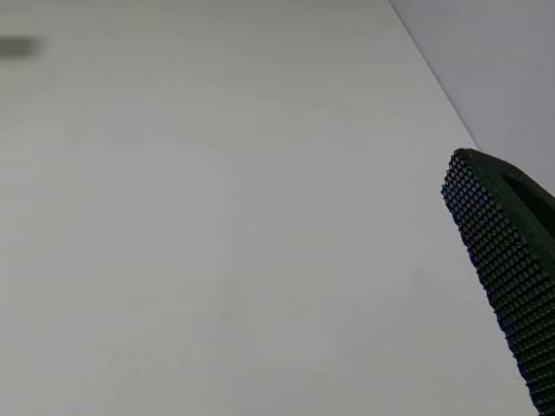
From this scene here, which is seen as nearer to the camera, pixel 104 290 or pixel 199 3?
pixel 104 290

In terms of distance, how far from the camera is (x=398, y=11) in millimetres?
711

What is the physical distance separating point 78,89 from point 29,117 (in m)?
0.057

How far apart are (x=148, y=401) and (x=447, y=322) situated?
185mm

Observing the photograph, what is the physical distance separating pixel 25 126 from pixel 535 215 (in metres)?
0.419

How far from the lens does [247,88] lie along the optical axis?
55.6 cm

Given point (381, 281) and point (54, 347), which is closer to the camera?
point (54, 347)

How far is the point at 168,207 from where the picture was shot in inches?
16.36

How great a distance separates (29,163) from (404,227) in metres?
0.261

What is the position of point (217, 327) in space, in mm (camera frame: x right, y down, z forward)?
(-34, 64, 343)

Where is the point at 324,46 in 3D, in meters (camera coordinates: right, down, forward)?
(0.043, -0.159, 0.638)

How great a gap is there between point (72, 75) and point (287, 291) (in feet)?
0.944

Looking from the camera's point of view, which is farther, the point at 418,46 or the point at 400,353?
the point at 418,46

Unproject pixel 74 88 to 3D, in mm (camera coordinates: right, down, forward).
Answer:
(-171, -101, 512)

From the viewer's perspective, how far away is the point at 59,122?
1.535 ft

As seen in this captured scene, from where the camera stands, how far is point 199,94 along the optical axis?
535 mm

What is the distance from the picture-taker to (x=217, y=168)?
459 millimetres

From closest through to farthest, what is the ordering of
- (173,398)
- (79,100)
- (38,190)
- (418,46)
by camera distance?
(173,398) < (38,190) < (79,100) < (418,46)

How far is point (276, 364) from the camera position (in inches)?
13.07

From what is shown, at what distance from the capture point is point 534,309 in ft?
0.345

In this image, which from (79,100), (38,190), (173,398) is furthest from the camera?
(79,100)

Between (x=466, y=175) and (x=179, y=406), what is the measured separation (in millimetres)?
208

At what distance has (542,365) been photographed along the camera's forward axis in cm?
10.3
